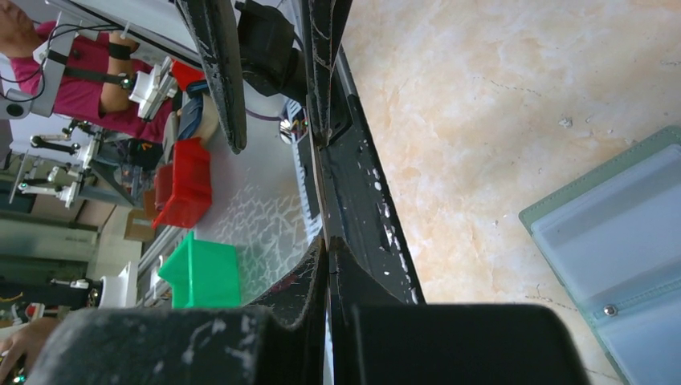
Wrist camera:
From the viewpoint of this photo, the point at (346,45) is 0.49 m away.
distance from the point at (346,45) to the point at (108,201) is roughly 3.57 m
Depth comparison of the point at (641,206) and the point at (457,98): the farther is the point at (457,98).
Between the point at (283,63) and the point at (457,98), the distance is 0.22 m.
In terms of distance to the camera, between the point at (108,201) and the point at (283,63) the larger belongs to the point at (108,201).
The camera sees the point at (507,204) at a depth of 0.27 m.
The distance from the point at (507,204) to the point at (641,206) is 0.08 m.
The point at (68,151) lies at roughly 2.42 m from the camera.
